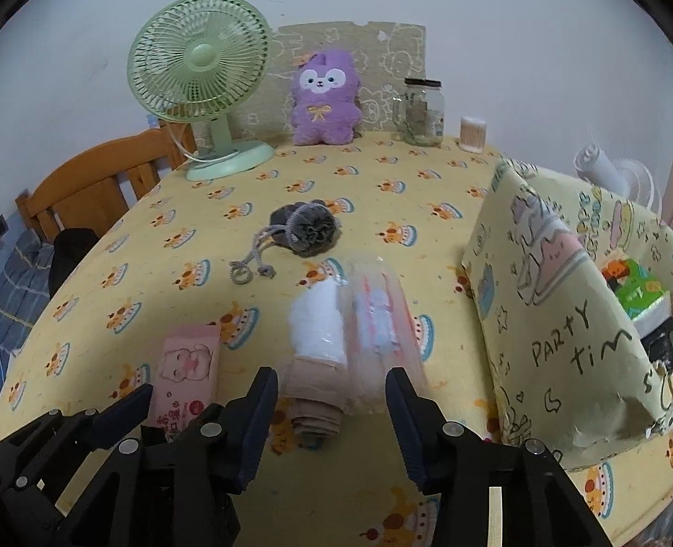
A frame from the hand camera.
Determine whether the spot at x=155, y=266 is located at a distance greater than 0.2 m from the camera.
Yes

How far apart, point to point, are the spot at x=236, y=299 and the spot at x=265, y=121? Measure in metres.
0.546

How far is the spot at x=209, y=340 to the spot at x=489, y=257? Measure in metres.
0.180

